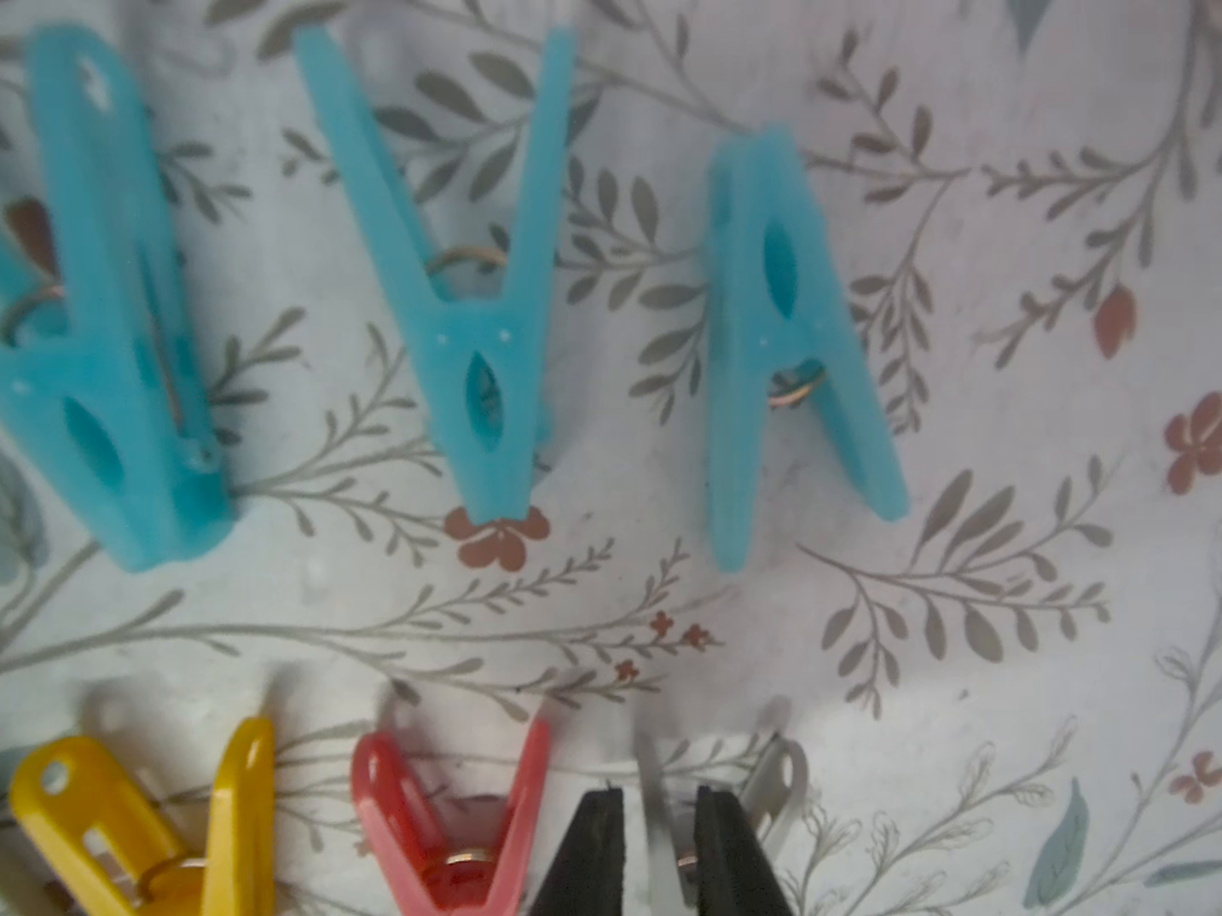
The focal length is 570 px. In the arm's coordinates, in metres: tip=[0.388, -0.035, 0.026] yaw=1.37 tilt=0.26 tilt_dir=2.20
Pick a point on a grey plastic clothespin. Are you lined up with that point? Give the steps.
Grey plastic clothespin: pixel (769, 797)
Where the gripper would land: (653, 793)
Offset right in the image ≈ 0.022 m
Offset up in the image ≈ -0.005 m
Image right, in the arm's axes = (cos(yaw), sin(yaw)) = (cos(1.37), sin(1.37)) = (0.199, 0.980)
Image up, in the arm's axes = (-sin(yaw), cos(yaw)) = (-0.980, 0.199)
Move = offset right × image right + offset up × image up = 0.022 × (0.199, 0.980) + (-0.005) × (-0.980, 0.199) = (0.009, 0.021) m
Target = tip + move = (0.388, -0.035) + (0.009, 0.021) = (0.397, -0.014) m
Length of the move = √(0.009² + 0.021²) = 0.023 m
Lined up (within 0.02 m)? 0.023 ≥ 0.02, so no
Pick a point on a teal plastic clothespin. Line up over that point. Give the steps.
Teal plastic clothespin: pixel (70, 353)
Where the gripper would land: (653, 793)
Offset right in the image ≈ -0.069 m
Offset up in the image ≈ 0.072 m
Image right, in the arm's axes = (cos(yaw), sin(yaw)) = (cos(1.37), sin(1.37)) = (0.199, 0.980)
Image up, in the arm's axes = (-sin(yaw), cos(yaw)) = (-0.980, 0.199)
Move = offset right × image right + offset up × image up = -0.069 × (0.199, 0.980) + 0.072 × (-0.980, 0.199) = (-0.084, -0.053) m
Target = tip + move = (0.388, -0.035) + (-0.084, -0.053) = (0.304, -0.088) m
Length of the move = √((-0.084)² + (-0.053)²) = 0.099 m
Lined up before moving (within 0.02 m)? 0.099 ≥ 0.02, so no
